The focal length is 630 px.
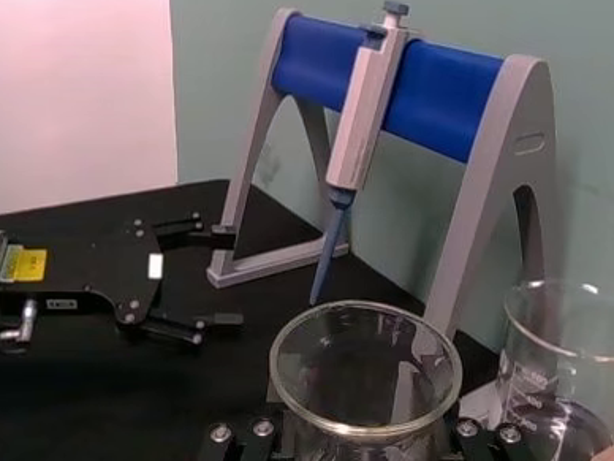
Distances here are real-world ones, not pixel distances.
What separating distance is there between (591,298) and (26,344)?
367mm

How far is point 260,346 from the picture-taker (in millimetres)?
556

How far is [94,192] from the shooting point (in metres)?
1.15

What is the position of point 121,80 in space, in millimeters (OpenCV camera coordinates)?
(-326, -265, 1089)

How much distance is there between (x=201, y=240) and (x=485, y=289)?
0.865 feet

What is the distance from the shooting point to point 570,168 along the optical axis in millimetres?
454

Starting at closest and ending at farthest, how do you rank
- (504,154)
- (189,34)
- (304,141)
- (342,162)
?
(504,154), (342,162), (304,141), (189,34)

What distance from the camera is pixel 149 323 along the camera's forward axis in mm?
393

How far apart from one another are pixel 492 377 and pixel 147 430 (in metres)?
0.28

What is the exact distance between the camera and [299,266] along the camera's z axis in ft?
2.27

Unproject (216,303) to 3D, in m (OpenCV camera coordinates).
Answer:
(-0.088, 0.070, 0.618)

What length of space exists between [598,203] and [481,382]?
17.7 centimetres

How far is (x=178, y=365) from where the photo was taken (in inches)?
20.85

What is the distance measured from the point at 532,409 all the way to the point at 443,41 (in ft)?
1.03

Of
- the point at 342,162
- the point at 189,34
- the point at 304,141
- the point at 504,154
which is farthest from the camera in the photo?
the point at 189,34

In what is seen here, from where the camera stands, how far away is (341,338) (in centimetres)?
17.7

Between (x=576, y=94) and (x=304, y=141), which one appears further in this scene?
(x=304, y=141)

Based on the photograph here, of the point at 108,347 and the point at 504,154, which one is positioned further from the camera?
the point at 108,347

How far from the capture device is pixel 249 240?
0.75 metres

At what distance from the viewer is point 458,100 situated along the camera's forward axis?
0.40 metres

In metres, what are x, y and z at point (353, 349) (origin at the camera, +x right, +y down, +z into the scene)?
(0.013, 0.033, 0.178)

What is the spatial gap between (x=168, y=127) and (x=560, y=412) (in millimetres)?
937

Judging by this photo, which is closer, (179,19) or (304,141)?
(304,141)
